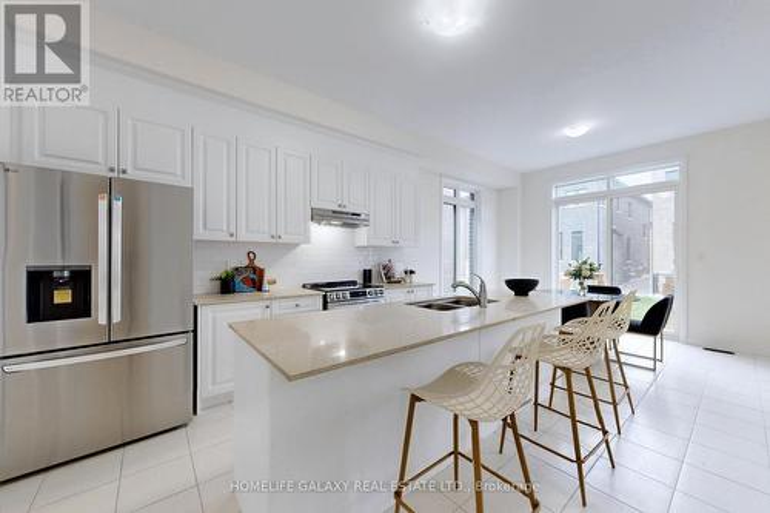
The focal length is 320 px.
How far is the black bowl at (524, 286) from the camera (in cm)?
293.6
